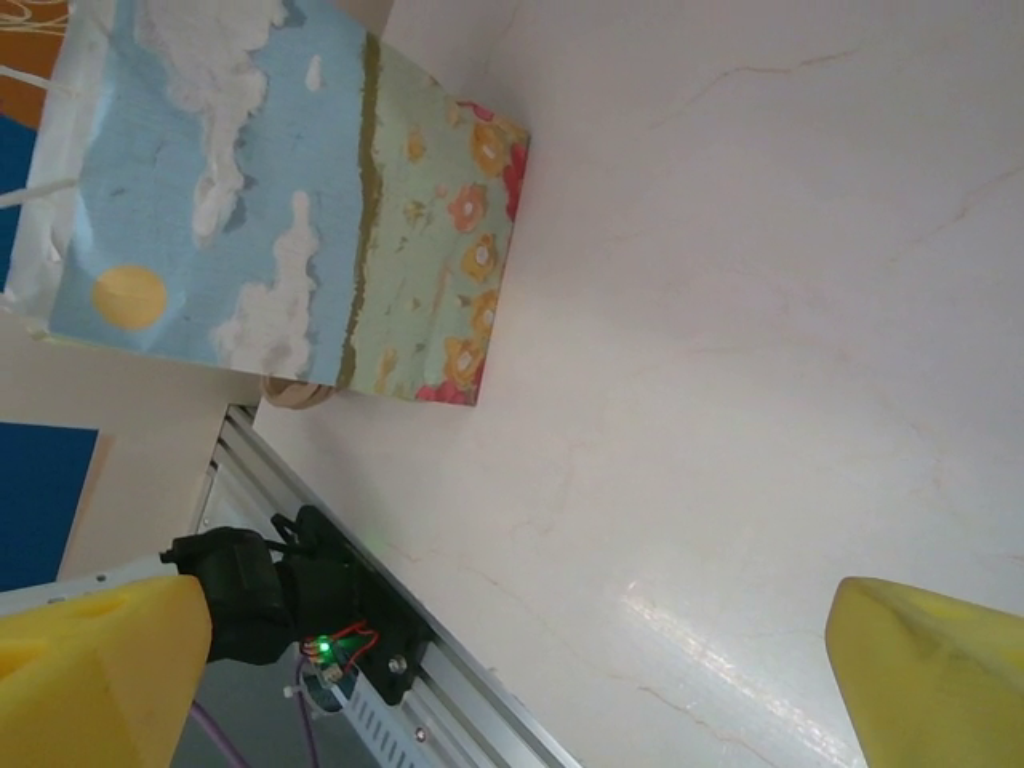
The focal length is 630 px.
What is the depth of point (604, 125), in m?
0.425
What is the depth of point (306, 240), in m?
0.330
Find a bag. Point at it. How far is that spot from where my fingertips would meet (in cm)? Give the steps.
Where the fingertips would meet: pixel (517, 608), depth ~ 9.4 cm
Bag: pixel (261, 196), depth ~ 30.7 cm
Forward = object depth - fingertip depth = 30.7 - 9.4 = 21.3 cm
Right of the fingertips ~ -12.3 cm
Down from the fingertips ~ -12.6 cm
Straight-line distance = sqrt(forward**2 + right**2 + down**2) = sqrt(21.3**2 + (-12.3)**2 + (-12.6)**2) = 27.6 cm
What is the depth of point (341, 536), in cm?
54.6
